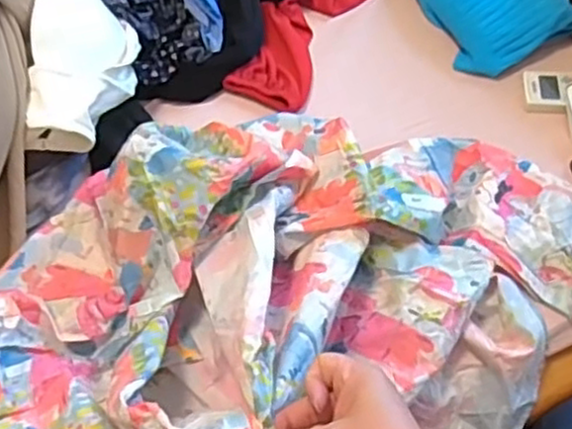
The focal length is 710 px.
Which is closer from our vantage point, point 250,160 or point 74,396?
point 74,396

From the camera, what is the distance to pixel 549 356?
0.700 m

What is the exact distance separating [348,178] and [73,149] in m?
0.292

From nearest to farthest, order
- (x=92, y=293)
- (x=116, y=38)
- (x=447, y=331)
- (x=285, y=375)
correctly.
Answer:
(x=285, y=375) → (x=447, y=331) → (x=92, y=293) → (x=116, y=38)

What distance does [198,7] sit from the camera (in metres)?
0.843

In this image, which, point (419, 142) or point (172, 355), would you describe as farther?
point (419, 142)

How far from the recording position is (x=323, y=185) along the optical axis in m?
0.704

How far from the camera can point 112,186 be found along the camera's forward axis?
680 mm

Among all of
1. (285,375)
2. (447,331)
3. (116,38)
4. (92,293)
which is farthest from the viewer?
(116,38)

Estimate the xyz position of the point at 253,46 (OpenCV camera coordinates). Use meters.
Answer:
(-0.039, -0.205, 0.860)

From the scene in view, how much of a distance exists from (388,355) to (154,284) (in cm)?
22.6

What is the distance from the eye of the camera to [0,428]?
568mm

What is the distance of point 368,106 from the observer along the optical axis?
84.3 cm

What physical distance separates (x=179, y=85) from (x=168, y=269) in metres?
0.266

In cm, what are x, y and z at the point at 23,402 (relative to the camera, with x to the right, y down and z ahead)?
(-21.6, 15.5, 59.3)

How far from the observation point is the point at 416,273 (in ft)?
2.151

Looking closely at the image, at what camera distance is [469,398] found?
0.664 metres

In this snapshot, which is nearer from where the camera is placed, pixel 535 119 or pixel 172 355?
pixel 172 355

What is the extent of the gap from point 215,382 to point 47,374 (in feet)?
0.477

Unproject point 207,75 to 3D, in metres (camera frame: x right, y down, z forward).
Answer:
(-0.093, -0.166, 0.842)

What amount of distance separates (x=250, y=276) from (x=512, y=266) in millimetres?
267

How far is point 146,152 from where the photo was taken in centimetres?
67.0

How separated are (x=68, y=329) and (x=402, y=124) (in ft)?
1.417
